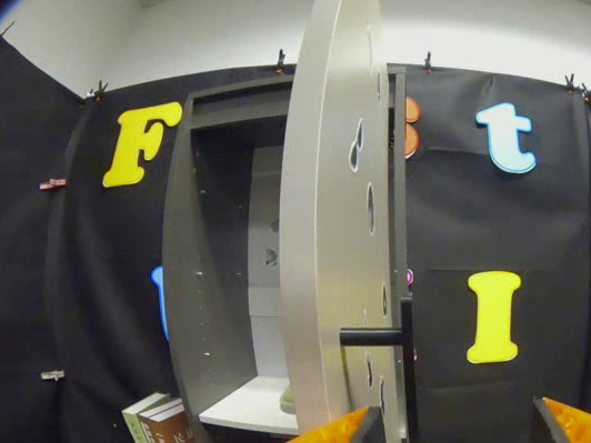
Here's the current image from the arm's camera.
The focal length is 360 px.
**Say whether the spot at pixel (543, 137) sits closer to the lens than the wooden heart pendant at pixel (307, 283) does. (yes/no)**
I don't see any wooden heart pendant in this image.

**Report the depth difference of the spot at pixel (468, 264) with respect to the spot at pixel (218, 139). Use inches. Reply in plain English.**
by 15.1 in

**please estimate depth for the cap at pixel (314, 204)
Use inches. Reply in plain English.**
No cap in view, so I can't say.

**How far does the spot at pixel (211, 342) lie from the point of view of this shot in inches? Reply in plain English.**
The spot at pixel (211, 342) sits about 26.2 in away.

